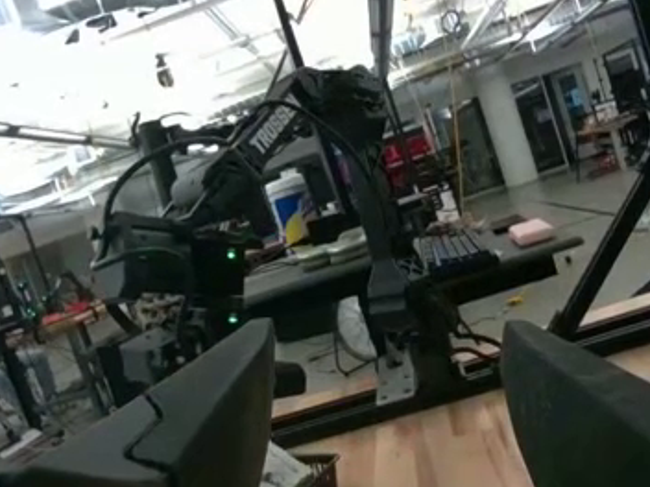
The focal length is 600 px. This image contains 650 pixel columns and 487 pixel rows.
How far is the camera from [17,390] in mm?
3559

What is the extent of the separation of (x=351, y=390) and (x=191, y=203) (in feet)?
1.450

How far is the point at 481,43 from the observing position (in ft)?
13.922

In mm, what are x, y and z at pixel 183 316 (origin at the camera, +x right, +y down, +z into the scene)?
(-119, 62, 508)

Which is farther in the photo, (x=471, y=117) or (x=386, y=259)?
(x=471, y=117)

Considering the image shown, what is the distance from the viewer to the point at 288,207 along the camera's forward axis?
1657 millimetres

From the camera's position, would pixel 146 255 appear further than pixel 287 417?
No

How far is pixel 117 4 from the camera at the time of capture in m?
2.991

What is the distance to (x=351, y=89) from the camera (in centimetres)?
70.8

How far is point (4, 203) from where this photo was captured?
4127 mm

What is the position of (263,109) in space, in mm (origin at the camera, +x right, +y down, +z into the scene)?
(-63, -137, 613)

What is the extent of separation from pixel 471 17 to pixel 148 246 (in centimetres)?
424.4

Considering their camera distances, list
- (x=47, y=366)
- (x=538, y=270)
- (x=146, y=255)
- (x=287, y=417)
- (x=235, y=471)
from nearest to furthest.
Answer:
(x=235, y=471)
(x=146, y=255)
(x=287, y=417)
(x=538, y=270)
(x=47, y=366)

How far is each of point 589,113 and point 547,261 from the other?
11.798 ft

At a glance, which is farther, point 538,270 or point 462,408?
point 538,270

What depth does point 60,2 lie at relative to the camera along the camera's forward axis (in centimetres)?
296.3

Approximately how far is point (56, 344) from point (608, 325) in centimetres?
358.2

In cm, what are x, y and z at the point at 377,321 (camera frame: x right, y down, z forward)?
(6.5, 9.6, 73.6)

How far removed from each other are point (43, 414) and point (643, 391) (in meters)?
4.049

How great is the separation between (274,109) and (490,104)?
392.0 cm

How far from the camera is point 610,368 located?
0.082 m

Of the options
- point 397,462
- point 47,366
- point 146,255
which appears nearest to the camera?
point 146,255

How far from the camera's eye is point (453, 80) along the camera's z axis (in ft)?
13.815
